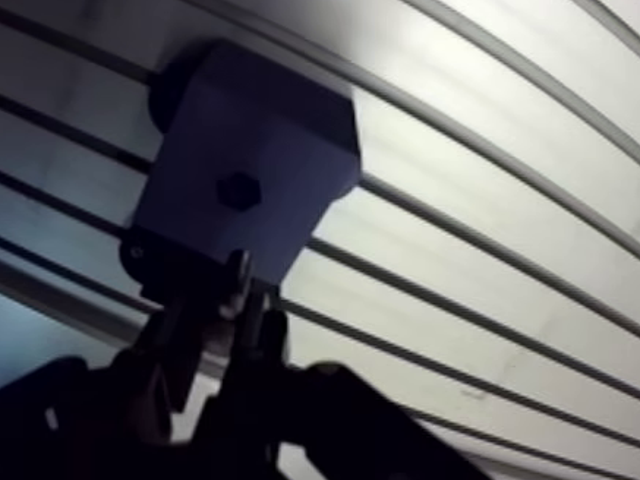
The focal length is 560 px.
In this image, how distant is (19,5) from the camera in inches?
9.84

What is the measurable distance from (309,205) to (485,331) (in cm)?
19.1

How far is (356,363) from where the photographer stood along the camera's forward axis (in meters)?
0.384

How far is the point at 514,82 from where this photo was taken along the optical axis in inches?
10.75

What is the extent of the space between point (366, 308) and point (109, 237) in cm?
16.9

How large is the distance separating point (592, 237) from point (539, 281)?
45mm

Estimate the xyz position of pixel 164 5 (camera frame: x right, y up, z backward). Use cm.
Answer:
(-7.7, 11.8, -25.5)

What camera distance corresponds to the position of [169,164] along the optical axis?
0.226m

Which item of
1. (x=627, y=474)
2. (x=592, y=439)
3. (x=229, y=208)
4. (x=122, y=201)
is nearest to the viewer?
(x=229, y=208)

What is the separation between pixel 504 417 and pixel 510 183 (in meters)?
0.211

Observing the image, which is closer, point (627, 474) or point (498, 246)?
point (498, 246)

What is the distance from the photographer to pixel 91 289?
35.5 centimetres

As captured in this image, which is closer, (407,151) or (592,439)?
(407,151)

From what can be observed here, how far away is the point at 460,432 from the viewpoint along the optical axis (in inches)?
16.94

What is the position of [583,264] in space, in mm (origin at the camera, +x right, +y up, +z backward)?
(170, -15, -334)

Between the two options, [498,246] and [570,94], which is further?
[498,246]

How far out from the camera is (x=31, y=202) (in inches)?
12.49

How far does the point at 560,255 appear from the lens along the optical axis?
0.331 meters

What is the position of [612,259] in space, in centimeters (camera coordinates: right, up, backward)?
(19.2, -1.2, -33.2)

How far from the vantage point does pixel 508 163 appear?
0.305 meters

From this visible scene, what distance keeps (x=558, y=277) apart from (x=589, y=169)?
7.8 centimetres

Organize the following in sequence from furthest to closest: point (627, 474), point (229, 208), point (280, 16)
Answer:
point (627, 474) > point (280, 16) > point (229, 208)

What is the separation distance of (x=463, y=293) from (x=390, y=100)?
0.440ft
